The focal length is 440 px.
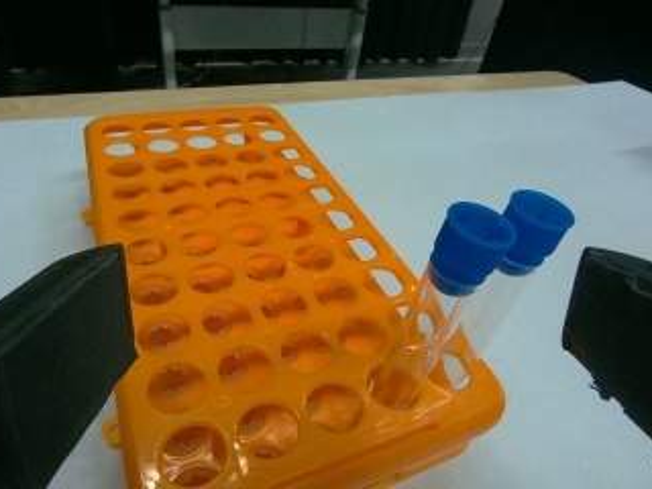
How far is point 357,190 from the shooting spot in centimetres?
33.2

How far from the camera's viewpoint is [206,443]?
13.1cm

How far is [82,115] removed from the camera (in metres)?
0.395

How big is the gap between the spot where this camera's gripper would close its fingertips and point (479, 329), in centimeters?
5.4

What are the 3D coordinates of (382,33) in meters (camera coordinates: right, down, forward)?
(0.293, -1.112, 2.344)

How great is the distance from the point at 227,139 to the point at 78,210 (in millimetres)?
103

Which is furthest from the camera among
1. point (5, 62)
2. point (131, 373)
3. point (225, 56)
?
point (225, 56)

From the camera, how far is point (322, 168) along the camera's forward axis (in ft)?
0.837

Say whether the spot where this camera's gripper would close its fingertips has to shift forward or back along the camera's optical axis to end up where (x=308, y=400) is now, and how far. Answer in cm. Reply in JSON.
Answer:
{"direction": "forward", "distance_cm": 3.2}

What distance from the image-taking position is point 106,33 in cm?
139.9

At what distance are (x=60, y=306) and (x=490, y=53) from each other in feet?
5.606

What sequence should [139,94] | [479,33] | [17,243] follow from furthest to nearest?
[479,33]
[139,94]
[17,243]

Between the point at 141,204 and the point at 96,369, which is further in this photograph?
the point at 141,204

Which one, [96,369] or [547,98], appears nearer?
[96,369]

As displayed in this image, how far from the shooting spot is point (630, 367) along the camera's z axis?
0.242 feet

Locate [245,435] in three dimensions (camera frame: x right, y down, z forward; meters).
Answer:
(-0.025, 0.059, 0.136)

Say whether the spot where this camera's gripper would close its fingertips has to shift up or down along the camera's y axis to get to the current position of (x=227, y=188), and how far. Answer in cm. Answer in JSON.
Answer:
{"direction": "up", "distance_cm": 3.7}

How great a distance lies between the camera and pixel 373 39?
2.346 metres

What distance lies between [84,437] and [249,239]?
10.4cm

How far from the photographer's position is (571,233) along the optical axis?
0.329 m

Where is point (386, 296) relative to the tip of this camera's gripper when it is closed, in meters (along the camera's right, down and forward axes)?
(0.020, 0.014, 0.072)

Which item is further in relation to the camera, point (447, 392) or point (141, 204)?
point (141, 204)

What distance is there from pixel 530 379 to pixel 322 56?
2295 mm

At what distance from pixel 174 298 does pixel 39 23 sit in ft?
5.920

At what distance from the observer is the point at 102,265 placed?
0.074 metres

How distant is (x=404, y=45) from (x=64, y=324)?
8.763 feet

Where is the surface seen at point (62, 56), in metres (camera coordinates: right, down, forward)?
(-0.944, -0.675, 1.530)
